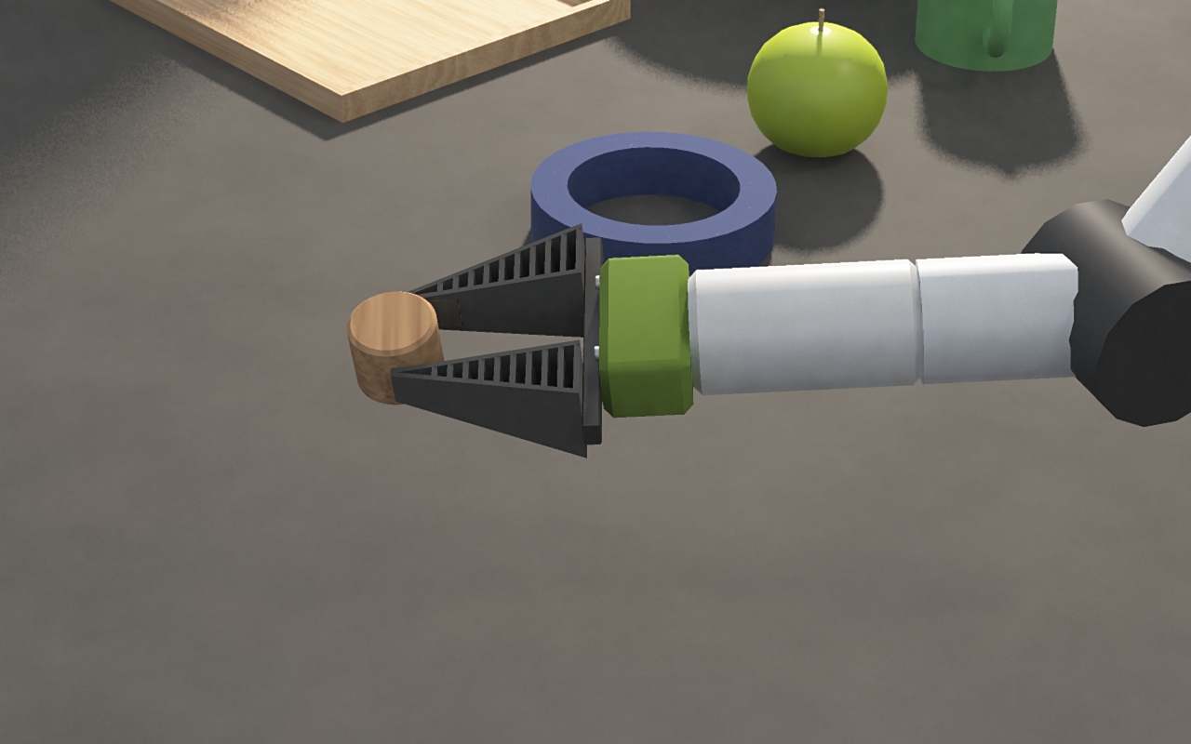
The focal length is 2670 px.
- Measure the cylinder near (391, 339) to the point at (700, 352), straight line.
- about 106 millimetres
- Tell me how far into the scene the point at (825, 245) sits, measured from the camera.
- about 1176 millimetres
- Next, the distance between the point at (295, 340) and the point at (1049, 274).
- about 343 millimetres
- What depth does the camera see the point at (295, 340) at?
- about 1100 millimetres
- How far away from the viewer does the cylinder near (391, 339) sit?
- about 912 millimetres
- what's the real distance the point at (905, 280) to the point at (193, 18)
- about 562 millimetres
